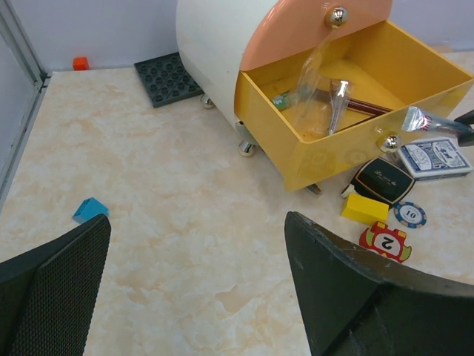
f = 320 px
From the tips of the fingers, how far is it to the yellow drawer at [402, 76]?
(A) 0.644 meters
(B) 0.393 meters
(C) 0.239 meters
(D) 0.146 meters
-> (B)
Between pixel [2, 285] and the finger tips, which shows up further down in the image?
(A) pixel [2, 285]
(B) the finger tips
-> (A)
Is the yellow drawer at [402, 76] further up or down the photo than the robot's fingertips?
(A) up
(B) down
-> (A)
